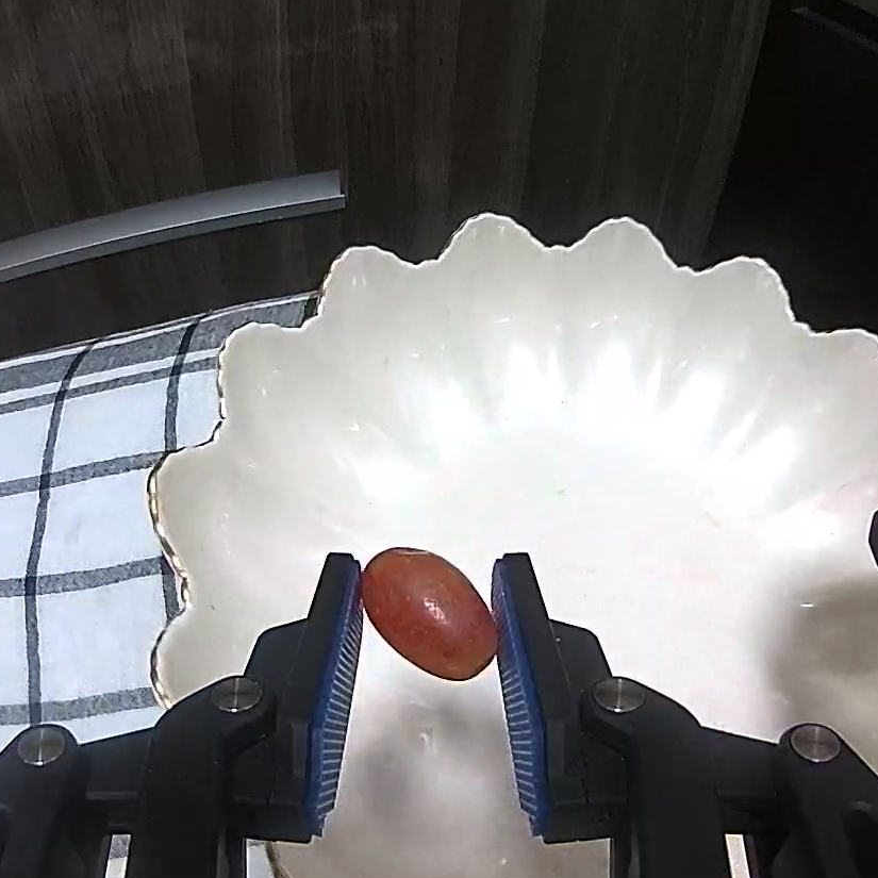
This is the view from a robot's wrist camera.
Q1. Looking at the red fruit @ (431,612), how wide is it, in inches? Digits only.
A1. 0.8

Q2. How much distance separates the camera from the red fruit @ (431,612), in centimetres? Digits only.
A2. 11.2

